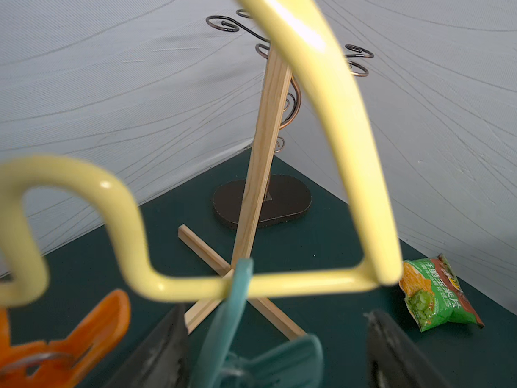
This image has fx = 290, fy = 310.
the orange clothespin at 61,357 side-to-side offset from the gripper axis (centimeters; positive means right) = -8
